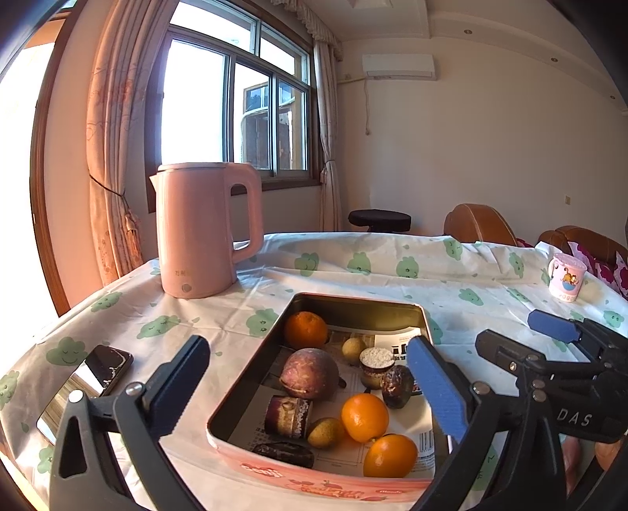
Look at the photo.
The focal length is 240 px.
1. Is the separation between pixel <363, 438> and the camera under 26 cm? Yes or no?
yes
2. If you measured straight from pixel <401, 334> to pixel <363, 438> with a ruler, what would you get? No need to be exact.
15 cm
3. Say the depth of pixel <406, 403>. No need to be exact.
17 cm
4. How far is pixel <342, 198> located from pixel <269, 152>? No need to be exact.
109 cm
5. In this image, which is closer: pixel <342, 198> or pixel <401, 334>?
pixel <401, 334>
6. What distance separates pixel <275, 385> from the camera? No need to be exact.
20 cm
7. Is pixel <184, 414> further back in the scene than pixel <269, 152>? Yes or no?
no
